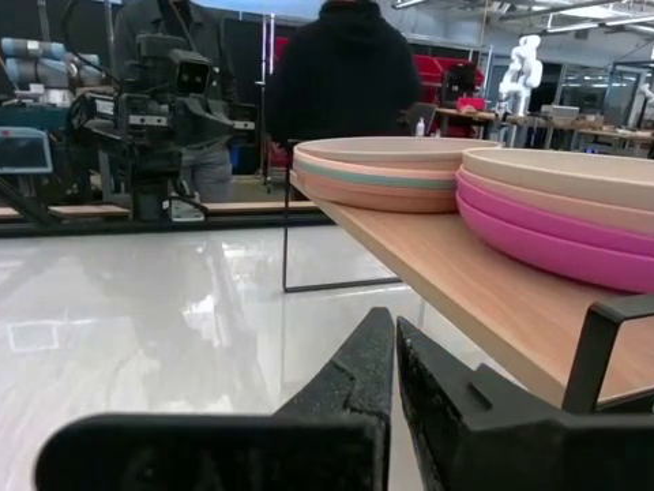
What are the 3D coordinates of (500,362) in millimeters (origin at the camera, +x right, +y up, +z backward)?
(70, -47, -173)

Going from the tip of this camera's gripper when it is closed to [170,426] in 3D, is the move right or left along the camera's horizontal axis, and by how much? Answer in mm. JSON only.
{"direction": "left", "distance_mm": 27}

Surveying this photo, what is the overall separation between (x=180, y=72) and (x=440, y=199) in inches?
15.90

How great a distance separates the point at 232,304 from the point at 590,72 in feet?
18.25

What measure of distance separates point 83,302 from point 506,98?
3.42m

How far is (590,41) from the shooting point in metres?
4.67

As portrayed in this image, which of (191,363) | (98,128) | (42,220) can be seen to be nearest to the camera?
(191,363)

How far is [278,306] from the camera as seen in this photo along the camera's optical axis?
504 mm

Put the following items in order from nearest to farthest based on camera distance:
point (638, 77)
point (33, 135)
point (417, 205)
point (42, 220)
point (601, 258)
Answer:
1. point (601, 258)
2. point (417, 205)
3. point (42, 220)
4. point (33, 135)
5. point (638, 77)

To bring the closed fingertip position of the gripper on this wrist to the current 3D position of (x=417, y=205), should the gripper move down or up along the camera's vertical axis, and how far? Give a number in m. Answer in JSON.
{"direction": "up", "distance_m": 0.049}

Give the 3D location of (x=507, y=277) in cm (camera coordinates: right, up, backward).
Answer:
(9.7, -1.7, -23.3)

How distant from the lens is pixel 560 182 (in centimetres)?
20.4

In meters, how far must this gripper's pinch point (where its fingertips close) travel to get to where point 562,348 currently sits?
0.10

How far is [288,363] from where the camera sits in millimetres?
400

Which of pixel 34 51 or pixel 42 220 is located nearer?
pixel 42 220

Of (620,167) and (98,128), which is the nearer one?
(620,167)

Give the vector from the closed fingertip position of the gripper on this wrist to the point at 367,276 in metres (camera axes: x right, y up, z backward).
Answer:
(0.041, -0.023, -0.490)

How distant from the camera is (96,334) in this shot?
1.403ft

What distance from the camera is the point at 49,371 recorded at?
1.220ft

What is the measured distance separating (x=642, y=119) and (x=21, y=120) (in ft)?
18.66

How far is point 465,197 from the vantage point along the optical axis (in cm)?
26.2

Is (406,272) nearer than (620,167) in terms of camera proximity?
Yes

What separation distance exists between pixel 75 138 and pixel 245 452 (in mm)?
941

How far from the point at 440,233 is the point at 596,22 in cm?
565.0

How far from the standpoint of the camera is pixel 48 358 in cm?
39.0

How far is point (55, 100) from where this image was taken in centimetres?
245.8

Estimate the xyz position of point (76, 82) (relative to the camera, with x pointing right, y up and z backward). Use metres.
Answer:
(-1.410, 0.920, -2.529)
